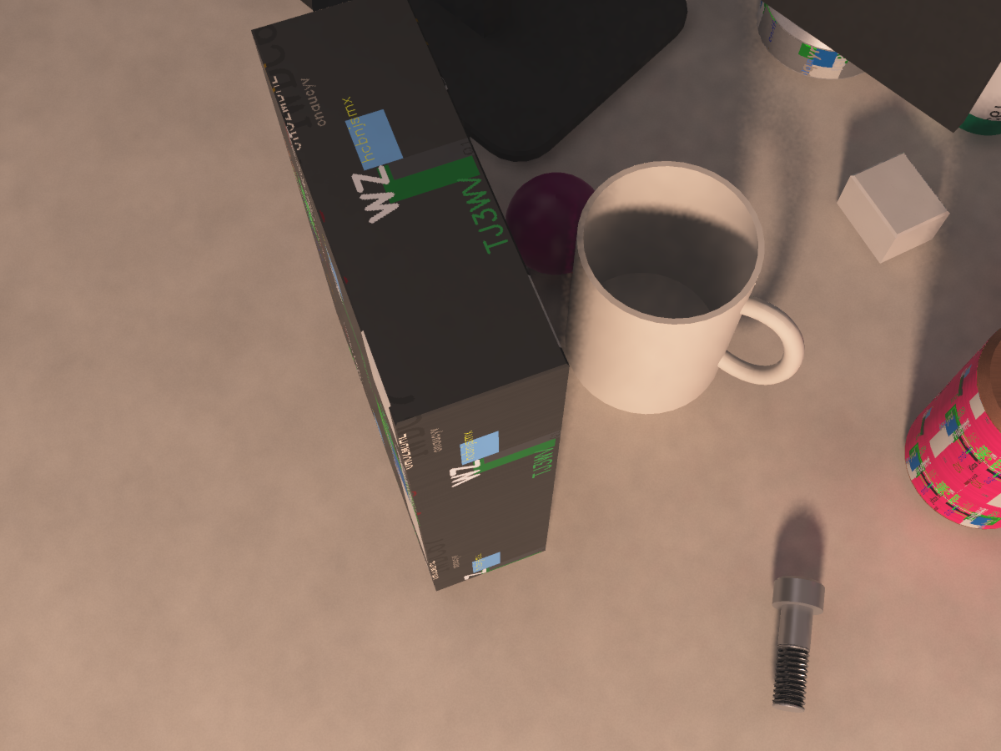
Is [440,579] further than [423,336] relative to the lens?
Yes

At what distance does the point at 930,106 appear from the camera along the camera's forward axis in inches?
20.23

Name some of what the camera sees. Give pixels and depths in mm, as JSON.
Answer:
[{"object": "mug", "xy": [671, 270], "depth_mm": 642}, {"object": "bolt", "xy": [794, 637], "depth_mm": 553}]

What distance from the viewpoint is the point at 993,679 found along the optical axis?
0.56 metres

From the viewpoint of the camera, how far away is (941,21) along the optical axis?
476 mm

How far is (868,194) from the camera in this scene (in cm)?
63.9

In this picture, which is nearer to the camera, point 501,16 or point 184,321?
point 184,321

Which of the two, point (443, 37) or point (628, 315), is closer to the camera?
point (628, 315)

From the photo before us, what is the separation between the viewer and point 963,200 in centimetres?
67.4

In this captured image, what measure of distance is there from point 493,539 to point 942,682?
0.777 ft

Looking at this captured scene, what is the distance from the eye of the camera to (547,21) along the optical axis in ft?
2.35

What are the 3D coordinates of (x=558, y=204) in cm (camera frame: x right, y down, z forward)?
(3.1, -9.1, 60.8)

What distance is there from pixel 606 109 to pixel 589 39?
0.156 feet

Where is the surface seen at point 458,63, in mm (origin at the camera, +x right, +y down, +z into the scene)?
(-26, -192, 702)

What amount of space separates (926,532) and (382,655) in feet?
0.95

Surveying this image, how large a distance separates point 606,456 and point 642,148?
0.651ft

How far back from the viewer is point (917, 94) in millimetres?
515

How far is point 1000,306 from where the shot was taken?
0.65m
